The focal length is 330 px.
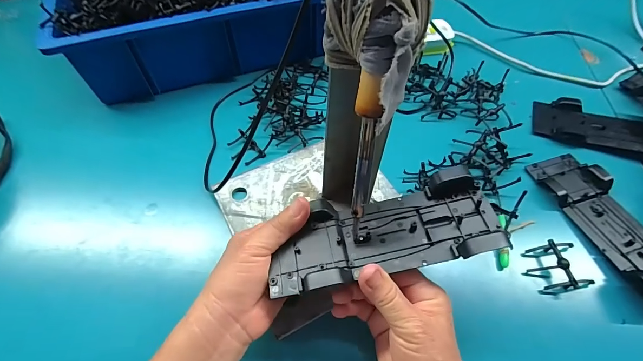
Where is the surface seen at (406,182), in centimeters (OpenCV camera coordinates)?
(10.3, 0.3, 39.4)

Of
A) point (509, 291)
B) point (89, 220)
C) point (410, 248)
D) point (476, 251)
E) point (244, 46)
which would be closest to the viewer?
point (476, 251)

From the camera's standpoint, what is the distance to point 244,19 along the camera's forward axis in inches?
18.02

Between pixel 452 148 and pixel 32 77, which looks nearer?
pixel 452 148

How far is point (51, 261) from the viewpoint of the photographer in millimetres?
352

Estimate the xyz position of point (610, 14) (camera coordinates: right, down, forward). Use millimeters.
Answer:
(558, -321, 631)

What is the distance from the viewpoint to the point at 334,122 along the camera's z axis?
0.31 meters

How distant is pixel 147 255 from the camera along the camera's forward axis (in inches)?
14.09

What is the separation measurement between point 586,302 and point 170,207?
47.5 cm

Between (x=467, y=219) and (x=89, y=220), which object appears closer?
(x=467, y=219)

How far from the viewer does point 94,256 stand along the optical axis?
1.166 ft

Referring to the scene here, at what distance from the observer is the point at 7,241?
36.4 centimetres

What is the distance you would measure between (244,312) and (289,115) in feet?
0.89

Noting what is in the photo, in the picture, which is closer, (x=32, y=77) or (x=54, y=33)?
(x=54, y=33)

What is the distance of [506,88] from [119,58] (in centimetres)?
56.6

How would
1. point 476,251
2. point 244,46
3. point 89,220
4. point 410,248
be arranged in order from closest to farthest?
point 476,251 < point 410,248 < point 89,220 < point 244,46

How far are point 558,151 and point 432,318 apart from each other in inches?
13.05

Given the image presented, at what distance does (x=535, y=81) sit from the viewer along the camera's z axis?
20.47 inches

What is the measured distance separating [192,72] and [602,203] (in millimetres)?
569

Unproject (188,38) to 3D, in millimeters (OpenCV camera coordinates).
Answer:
(-179, -193, 442)

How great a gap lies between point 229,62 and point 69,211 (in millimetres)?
290

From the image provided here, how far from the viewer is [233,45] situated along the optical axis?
48.0 centimetres

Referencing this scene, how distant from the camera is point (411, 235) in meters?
0.28
